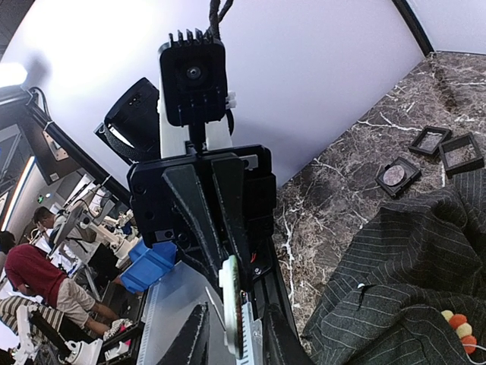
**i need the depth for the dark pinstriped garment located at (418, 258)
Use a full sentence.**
The camera's distance to the dark pinstriped garment located at (418, 258) comes out to 22.7 cm.

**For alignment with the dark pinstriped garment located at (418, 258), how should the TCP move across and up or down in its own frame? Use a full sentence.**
The alignment correction needed for the dark pinstriped garment located at (418, 258) in the gripper frame is 19.7 cm to the right and 8.4 cm down.

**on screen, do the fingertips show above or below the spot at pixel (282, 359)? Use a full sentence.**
In the picture, the fingertips are above the spot at pixel (282, 359).

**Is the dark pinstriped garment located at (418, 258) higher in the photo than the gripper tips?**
Yes.

